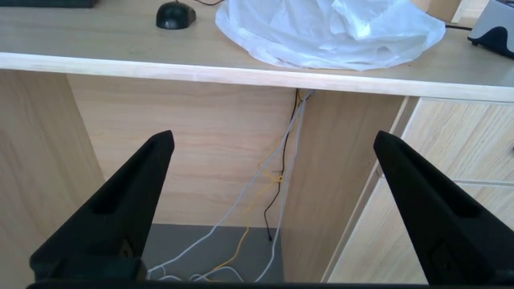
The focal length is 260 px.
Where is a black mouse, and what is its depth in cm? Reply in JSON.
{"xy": [175, 13], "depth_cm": 41.0}
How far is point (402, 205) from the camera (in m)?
0.106
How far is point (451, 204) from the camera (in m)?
0.088
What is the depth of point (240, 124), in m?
0.889
